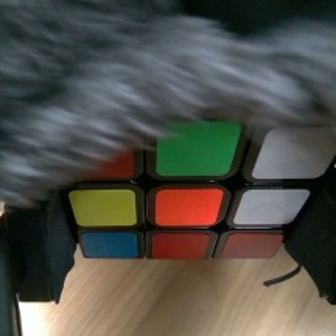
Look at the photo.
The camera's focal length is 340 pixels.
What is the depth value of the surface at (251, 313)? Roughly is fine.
14 centimetres
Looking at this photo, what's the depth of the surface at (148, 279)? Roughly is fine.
14 centimetres
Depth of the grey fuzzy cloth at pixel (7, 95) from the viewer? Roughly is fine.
6 centimetres
